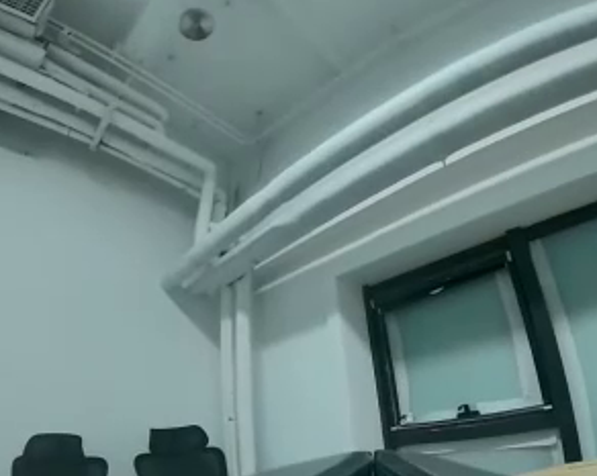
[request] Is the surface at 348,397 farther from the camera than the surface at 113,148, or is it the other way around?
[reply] the surface at 113,148
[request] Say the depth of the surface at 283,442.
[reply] about 1.53 meters
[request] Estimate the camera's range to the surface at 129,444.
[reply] about 1.42 meters
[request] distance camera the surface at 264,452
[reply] about 1.60 meters
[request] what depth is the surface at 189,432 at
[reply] about 1.53 meters
